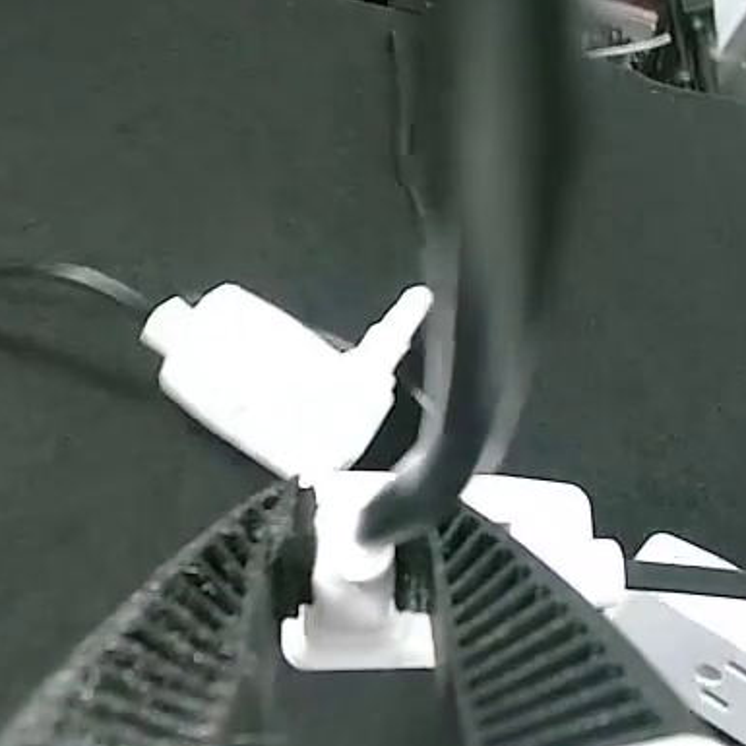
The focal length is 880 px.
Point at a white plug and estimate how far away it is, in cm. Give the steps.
Pixel: (303, 404)
Endpoints: (159, 379), (393, 382)
Apparent size = √((393 − 159)² + (382 − 379)²) = 234 px
Physical size ≈ 5.5 cm
Distance from the camera = focal length × physical size ÷ apparent size = 880 × 5.5 ÷ 234 = 20.7 cm
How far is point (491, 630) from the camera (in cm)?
9.9
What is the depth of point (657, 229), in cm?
28.5
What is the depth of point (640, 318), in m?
0.263
